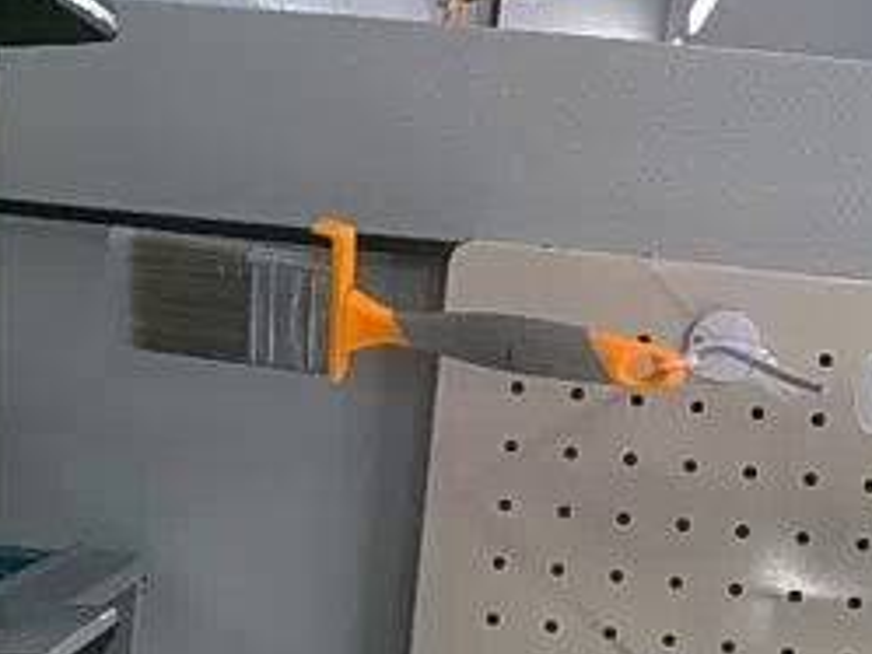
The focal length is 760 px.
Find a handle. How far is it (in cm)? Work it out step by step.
Position in the image: (495, 340)
Edge pixels: (402, 328), (683, 368)
Apparent size = √((683 − 402)² + (368 − 328)²) = 284 px
Physical size ≈ 11.2 cm
Depth = focal length × physical size / apparent size = 760 × 11.2 / 284 = 30.0 cm
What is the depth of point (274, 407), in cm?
40.1
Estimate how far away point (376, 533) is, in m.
0.402
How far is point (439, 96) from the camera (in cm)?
38.7
